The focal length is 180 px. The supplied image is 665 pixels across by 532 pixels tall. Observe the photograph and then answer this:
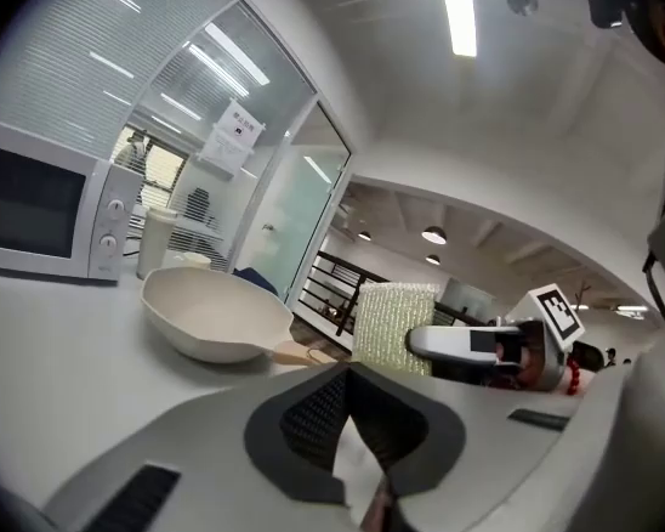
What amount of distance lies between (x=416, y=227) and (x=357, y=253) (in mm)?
1816

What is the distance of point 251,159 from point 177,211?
0.678m

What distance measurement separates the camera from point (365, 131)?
2211mm

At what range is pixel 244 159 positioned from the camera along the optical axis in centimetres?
122.6

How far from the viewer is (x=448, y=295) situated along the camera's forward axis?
175.20 inches

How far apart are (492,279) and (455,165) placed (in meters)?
3.780

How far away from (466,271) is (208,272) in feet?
17.731

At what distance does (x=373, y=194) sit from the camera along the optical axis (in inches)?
172.85

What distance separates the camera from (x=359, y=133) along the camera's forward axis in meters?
2.141

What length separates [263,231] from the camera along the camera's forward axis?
183.7 centimetres

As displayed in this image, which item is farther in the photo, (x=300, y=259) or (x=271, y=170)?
(x=300, y=259)

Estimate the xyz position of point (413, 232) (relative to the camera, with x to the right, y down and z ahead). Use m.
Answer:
(2.280, -0.964, 4.899)

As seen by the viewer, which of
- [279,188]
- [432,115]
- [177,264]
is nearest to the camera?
[177,264]

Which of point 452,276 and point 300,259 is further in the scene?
point 452,276

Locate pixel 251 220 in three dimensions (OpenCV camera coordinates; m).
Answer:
(-0.687, -0.390, 1.482)

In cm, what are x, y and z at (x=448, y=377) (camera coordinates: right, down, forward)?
(10.2, 9.8, 12.9)

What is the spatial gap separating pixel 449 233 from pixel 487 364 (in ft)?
17.185

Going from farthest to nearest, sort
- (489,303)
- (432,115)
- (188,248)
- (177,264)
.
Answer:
(489,303) → (432,115) → (188,248) → (177,264)

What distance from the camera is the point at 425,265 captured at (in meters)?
4.650

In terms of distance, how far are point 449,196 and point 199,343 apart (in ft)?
7.476

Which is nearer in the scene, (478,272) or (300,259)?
(300,259)

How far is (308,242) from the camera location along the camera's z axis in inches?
93.05

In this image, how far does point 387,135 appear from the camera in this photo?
7.413 ft
